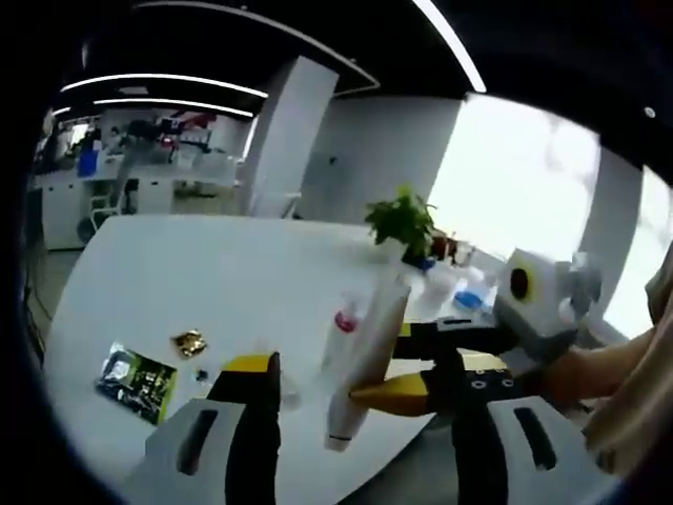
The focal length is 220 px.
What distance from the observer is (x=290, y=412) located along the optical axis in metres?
0.280

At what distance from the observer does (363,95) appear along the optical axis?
280.4 centimetres

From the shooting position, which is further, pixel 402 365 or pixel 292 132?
pixel 292 132

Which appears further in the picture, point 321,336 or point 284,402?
point 321,336

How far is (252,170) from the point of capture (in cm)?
243.4

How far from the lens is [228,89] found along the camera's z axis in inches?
132.31

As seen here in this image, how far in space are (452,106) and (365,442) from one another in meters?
2.993

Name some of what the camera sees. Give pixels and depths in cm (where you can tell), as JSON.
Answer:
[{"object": "dark green packet", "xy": [136, 374]}, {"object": "small gold wrapper", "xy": [188, 342], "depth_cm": 31.2}, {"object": "pink cap", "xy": [345, 319], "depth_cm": 34.9}, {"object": "potted green plant", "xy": [403, 220], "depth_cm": 103.4}, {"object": "white table", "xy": [210, 274], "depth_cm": 53.4}]

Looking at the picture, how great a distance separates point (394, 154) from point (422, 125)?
0.528m

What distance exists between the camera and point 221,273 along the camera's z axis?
560mm

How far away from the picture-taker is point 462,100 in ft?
6.402

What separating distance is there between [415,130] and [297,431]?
2.954 metres

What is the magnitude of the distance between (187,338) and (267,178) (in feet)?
8.761

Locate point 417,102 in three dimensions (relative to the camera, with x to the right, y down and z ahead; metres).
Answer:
(0.778, -2.036, 2.308)

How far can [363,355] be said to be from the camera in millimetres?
130

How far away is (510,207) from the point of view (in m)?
1.817

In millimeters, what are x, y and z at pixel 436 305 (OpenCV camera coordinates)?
(307, 183, 819)

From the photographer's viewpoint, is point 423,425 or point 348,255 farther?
point 348,255
